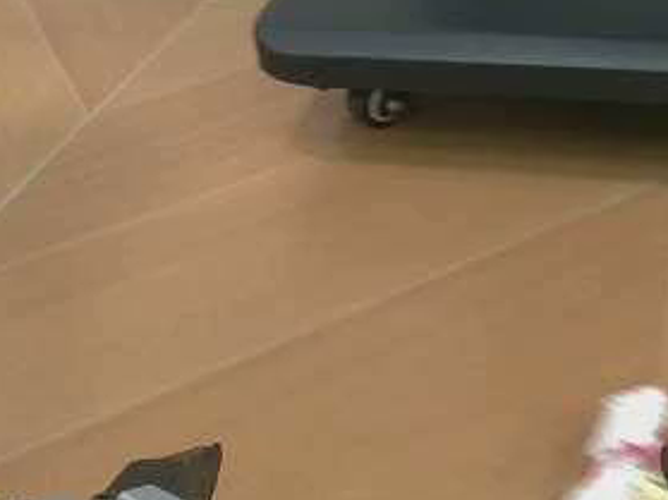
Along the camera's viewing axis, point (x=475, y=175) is 551 mm out.
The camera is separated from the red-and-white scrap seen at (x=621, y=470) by 321 mm.
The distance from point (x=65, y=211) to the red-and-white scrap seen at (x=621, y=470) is 379 mm.
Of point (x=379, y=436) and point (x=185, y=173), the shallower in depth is point (x=379, y=436).
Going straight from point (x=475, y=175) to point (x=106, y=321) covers 224 mm.
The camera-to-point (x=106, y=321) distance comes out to 493 mm.
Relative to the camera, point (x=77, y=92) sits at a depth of 696 mm.
